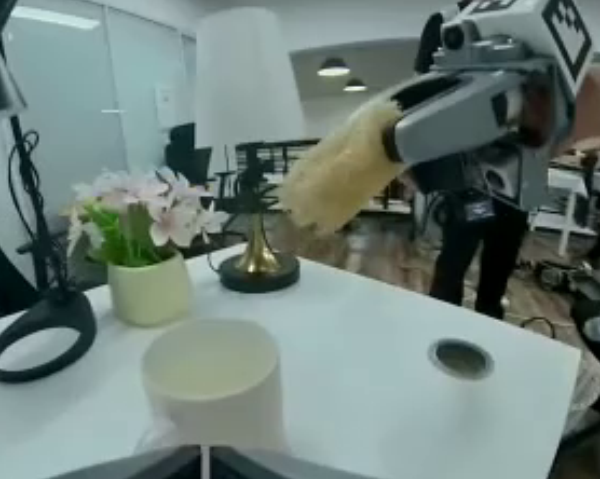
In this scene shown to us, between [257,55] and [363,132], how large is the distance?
272 millimetres

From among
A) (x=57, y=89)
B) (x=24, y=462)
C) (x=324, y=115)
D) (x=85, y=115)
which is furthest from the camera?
(x=324, y=115)

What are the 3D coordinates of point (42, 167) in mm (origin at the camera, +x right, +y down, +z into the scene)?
(-1604, -531, 1654)

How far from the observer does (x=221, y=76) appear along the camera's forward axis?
38.4 cm

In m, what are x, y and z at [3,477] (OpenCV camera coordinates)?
(-0.205, 0.174, 0.131)

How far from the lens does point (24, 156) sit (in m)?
0.324

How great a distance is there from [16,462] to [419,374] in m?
0.356

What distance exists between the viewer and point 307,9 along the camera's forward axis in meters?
3.418

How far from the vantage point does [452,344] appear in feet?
1.112

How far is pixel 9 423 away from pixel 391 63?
14.425 feet

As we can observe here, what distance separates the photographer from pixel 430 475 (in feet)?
0.618

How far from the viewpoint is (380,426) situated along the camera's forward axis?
0.232 m

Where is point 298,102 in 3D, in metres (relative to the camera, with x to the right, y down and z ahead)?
(0.004, -0.185, 0.441)

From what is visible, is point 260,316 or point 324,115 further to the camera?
point 324,115

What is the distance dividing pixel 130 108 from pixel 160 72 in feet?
2.027

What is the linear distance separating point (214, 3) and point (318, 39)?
1.348m

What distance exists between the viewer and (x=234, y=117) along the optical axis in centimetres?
39.3

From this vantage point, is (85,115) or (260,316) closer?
(260,316)

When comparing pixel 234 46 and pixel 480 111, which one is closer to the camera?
pixel 480 111

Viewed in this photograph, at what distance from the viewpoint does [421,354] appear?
0.323 metres

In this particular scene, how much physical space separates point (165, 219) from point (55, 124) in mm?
2154

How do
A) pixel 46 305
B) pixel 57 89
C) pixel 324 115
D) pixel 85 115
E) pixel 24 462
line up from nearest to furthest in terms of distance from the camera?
pixel 24 462 < pixel 46 305 < pixel 57 89 < pixel 85 115 < pixel 324 115

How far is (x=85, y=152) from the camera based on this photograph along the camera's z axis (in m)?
1.989
